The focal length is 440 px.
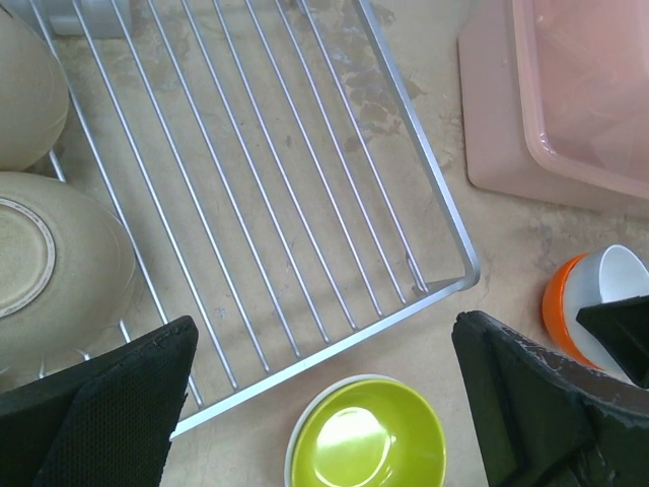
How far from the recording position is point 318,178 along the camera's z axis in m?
0.387

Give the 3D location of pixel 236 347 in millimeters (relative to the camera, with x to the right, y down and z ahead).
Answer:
(-66, 79, 335)

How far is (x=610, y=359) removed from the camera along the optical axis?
354mm

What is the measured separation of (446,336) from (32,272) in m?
0.320

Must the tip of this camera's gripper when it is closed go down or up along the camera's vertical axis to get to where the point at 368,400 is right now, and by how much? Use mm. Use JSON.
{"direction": "down", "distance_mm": 92}

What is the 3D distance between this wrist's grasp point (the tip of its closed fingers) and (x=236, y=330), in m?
0.206

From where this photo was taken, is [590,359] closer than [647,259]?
Yes

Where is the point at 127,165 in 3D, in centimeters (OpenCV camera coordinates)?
(-14.7, -5.8, 33.7)

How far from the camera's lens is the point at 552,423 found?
0.079 metres

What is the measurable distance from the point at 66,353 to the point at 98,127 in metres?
0.176

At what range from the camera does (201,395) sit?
0.320m

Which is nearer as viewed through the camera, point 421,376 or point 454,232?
point 454,232

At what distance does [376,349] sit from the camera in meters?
0.373

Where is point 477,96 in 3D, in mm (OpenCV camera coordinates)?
(154, -147, 427)

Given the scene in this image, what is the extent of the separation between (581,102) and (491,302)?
0.201 metres

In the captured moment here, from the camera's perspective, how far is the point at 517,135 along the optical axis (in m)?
0.356

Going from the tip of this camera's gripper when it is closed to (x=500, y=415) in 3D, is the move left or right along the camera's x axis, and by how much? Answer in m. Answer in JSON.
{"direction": "right", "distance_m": 0.041}

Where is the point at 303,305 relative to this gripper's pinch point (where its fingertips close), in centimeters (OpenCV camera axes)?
(-1.9, 2.5, 21.1)

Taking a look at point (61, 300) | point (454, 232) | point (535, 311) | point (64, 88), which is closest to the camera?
point (61, 300)

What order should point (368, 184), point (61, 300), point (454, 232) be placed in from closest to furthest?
point (61, 300) < point (454, 232) < point (368, 184)

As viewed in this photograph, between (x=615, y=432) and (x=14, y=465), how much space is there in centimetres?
9.0

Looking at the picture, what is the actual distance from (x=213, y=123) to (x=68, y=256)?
0.599ft

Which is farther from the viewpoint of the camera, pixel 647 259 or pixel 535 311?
pixel 647 259

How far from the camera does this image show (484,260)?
43.0cm

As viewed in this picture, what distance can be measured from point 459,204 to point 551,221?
12.4 centimetres

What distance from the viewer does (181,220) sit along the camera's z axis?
34.2cm

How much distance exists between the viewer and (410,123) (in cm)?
31.7
